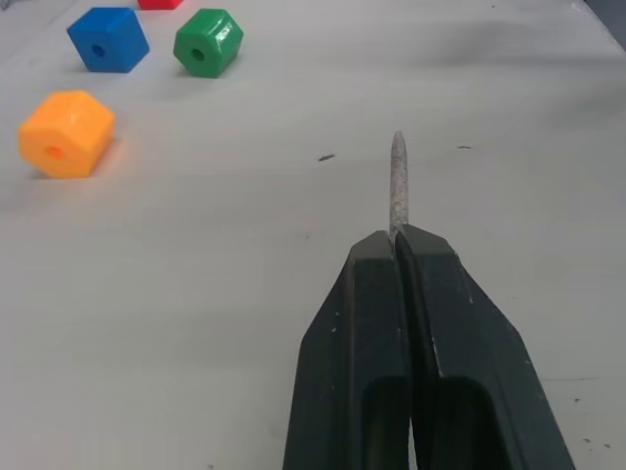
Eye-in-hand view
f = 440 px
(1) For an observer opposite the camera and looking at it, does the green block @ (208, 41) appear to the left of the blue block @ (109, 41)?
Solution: yes
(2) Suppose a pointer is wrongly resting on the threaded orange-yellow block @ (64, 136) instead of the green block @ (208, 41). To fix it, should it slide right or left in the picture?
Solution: right
